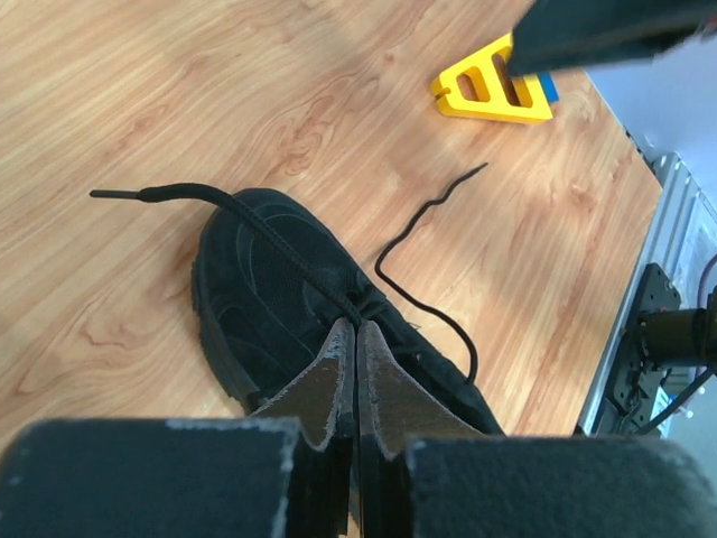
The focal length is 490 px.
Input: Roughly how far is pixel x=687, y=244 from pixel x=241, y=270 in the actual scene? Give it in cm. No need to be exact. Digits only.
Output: 65
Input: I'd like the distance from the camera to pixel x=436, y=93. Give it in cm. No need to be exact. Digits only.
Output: 45
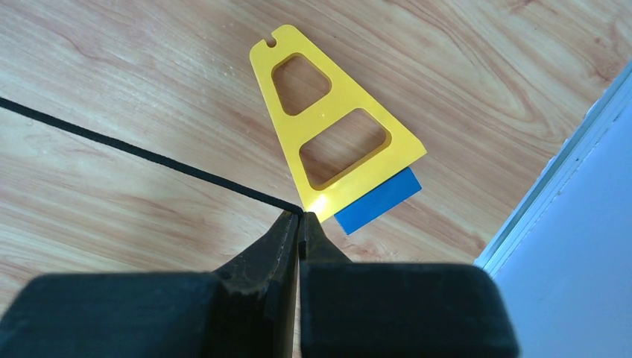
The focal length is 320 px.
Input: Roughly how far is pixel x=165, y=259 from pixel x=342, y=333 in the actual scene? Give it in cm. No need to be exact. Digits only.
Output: 27
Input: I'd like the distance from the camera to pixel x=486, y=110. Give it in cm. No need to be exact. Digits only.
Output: 25
